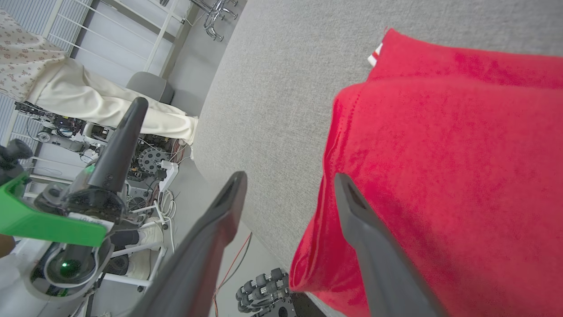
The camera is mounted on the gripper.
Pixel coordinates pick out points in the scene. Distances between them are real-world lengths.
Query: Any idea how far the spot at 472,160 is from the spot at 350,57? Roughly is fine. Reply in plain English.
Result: The direct distance between the spot at 472,160 and the spot at 350,57 works out to 5 in.
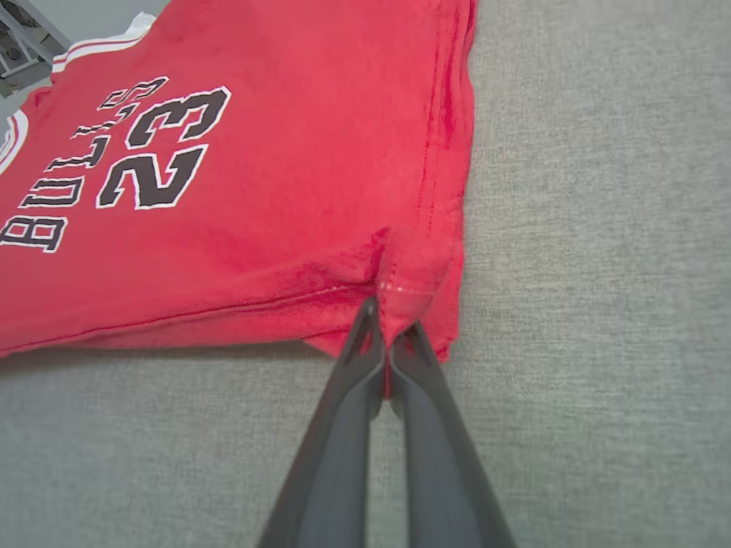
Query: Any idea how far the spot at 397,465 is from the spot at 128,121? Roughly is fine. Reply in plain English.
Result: The direct distance between the spot at 397,465 and the spot at 128,121 works out to 11 in.
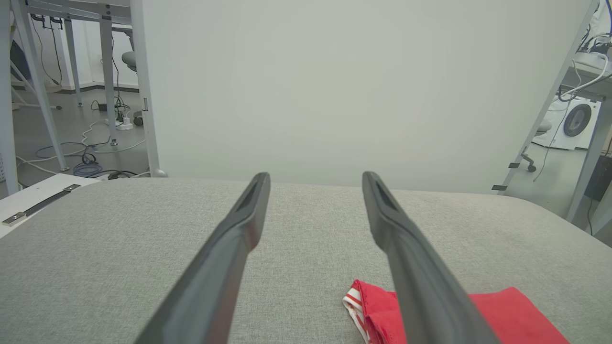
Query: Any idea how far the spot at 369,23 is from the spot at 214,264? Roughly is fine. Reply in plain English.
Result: The direct distance between the spot at 369,23 and the spot at 214,264 works out to 26 in.
